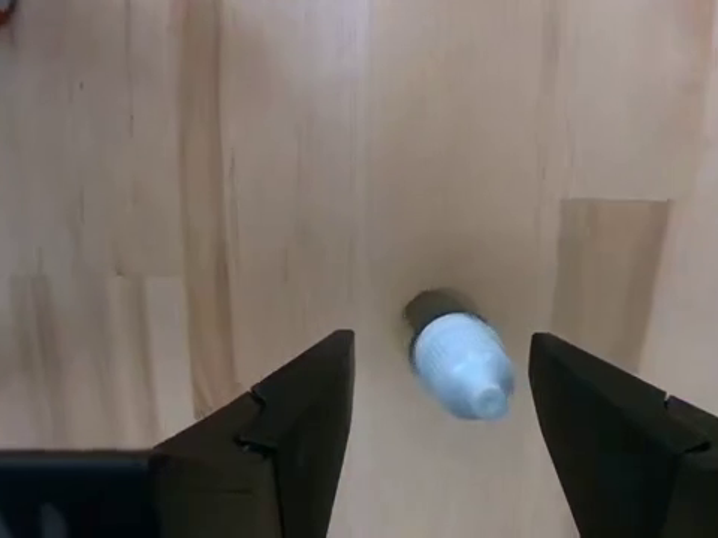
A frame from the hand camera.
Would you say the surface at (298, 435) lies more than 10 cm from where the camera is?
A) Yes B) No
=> B
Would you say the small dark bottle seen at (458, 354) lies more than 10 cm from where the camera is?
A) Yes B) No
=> B
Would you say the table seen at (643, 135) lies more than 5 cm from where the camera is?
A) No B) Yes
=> B
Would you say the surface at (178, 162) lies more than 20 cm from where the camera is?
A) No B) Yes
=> A
